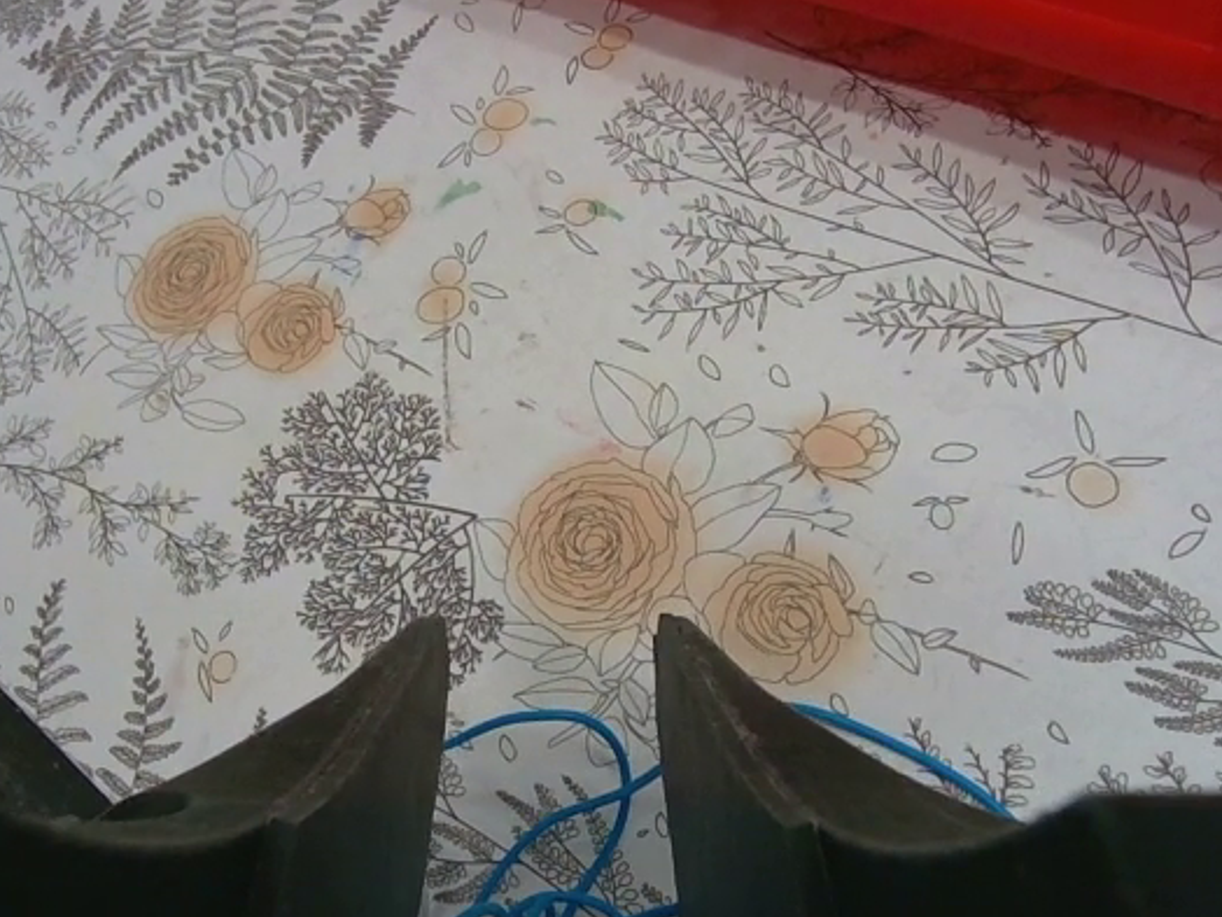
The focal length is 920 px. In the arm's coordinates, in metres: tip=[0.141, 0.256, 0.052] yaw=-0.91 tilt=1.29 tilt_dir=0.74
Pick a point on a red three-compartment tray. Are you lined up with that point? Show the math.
Red three-compartment tray: at (1197, 33)
Where the gripper would land if it went straight down: (604, 694)
Offset right in the picture ≈ 0.121 m
Offset up in the picture ≈ 0.106 m
Picture right, in the arm's axes = (cos(yaw), sin(yaw)) = (cos(-0.91), sin(-0.91)) = (0.614, -0.790)
Picture up, in the arm's axes = (-sin(yaw), cos(yaw)) = (0.790, 0.614)
Move = offset right · picture right + offset up · picture up = 0.121 · (0.614, -0.790) + 0.106 · (0.790, 0.614) = (0.158, -0.031) m
New position = tip + move = (0.141, 0.256) + (0.158, -0.031) = (0.299, 0.225) m
Distance to move = √(0.158² + (-0.031)²) = 0.161 m
Lined up (within 0.02 m)? 0.161 ≥ 0.02, so no
